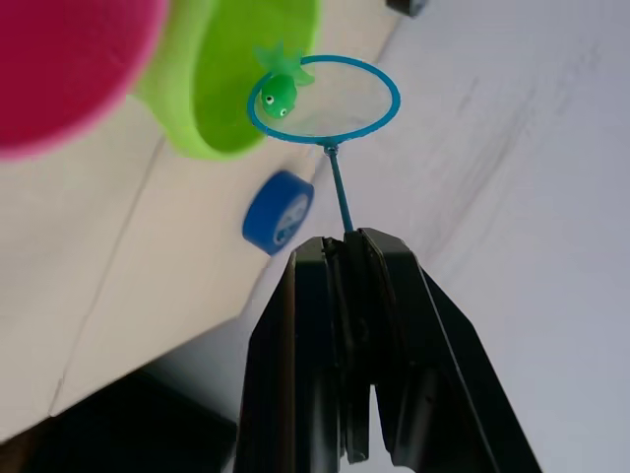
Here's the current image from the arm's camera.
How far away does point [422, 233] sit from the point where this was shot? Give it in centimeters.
Roughly 67.9 cm.
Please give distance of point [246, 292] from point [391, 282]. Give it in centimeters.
Roughly 71.5 cm.
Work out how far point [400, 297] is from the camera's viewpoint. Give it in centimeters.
Roughly 6.5 cm.
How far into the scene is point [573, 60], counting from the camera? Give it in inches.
Roughly 23.1 in.
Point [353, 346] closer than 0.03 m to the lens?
No.
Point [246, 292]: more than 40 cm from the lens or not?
Yes.
